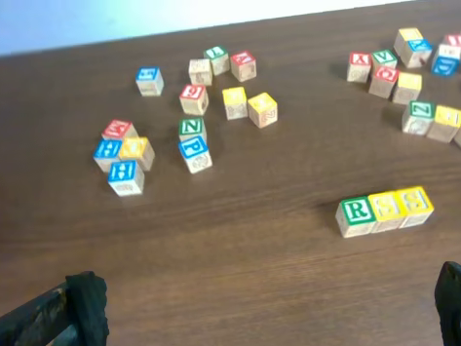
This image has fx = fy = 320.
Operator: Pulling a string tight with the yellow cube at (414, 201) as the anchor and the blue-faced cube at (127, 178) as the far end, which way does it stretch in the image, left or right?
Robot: Left
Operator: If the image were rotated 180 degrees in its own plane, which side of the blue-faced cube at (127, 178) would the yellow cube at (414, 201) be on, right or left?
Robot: Left
